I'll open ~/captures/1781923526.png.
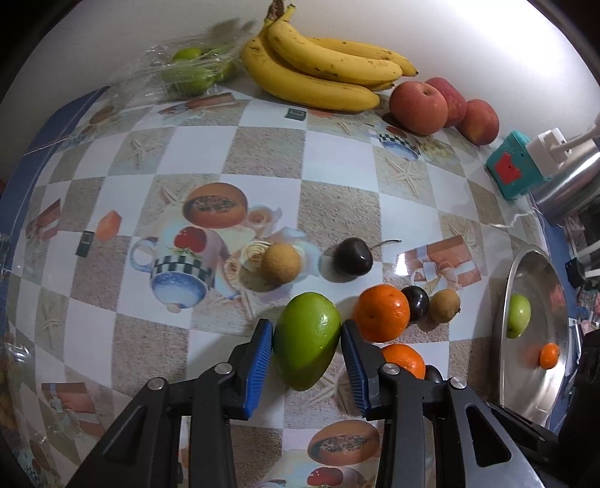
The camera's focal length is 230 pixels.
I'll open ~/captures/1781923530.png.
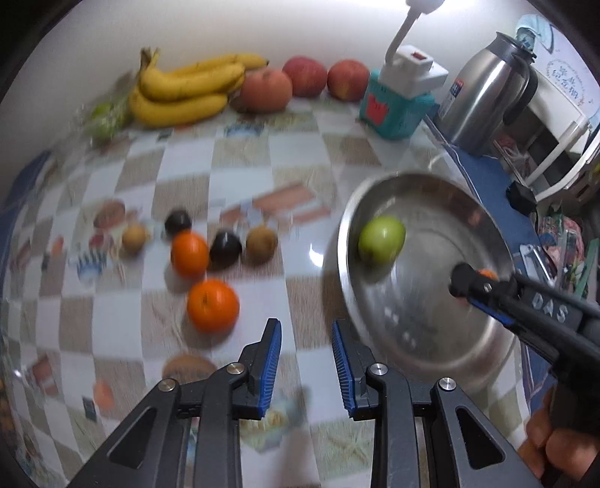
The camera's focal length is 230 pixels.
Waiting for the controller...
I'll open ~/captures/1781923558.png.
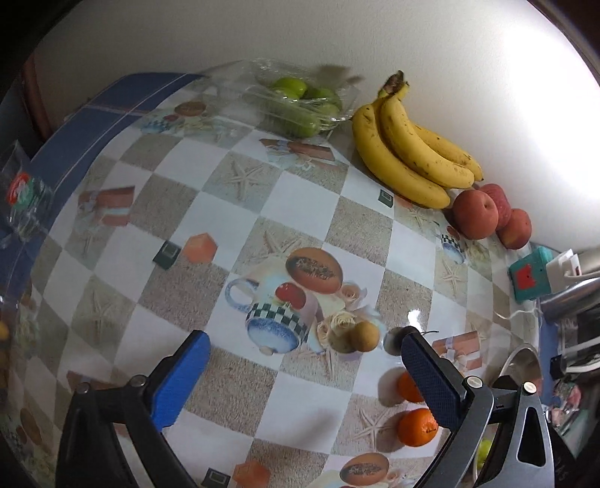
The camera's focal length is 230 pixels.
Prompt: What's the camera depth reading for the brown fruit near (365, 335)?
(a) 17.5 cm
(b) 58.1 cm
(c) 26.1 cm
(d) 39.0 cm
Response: (a) 17.5 cm

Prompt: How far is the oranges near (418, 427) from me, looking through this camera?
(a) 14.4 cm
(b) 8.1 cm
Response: (a) 14.4 cm

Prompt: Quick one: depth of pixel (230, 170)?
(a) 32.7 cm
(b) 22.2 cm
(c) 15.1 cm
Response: (b) 22.2 cm

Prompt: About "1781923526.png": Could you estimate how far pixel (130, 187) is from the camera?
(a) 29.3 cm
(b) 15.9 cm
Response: (b) 15.9 cm

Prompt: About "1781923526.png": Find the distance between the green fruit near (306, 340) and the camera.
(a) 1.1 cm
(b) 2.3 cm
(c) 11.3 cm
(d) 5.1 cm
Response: (c) 11.3 cm

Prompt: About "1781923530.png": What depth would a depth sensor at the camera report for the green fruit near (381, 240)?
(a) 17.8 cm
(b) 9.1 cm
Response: (a) 17.8 cm

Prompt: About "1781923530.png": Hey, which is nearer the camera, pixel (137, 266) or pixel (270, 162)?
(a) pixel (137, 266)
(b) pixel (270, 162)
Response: (a) pixel (137, 266)

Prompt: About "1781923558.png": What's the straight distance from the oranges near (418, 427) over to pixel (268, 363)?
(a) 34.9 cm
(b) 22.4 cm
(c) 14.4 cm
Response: (c) 14.4 cm

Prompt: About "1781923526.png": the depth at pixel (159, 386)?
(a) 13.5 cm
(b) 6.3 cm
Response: (b) 6.3 cm

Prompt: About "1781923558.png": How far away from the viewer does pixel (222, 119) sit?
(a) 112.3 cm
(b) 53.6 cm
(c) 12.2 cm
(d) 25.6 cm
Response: (d) 25.6 cm

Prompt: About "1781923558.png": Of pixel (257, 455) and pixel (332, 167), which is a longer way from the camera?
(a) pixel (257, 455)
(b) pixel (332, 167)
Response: (b) pixel (332, 167)

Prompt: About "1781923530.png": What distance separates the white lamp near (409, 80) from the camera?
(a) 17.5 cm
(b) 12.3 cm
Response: (a) 17.5 cm

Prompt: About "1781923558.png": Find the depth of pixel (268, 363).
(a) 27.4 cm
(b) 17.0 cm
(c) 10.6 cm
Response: (b) 17.0 cm

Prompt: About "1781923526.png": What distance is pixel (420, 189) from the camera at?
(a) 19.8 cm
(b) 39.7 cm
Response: (a) 19.8 cm

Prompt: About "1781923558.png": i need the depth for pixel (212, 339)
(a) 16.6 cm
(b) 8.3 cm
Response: (a) 16.6 cm

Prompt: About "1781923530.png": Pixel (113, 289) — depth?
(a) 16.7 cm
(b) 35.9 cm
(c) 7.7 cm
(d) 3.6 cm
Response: (a) 16.7 cm

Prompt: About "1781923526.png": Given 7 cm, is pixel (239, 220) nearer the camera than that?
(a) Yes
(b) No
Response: (b) No

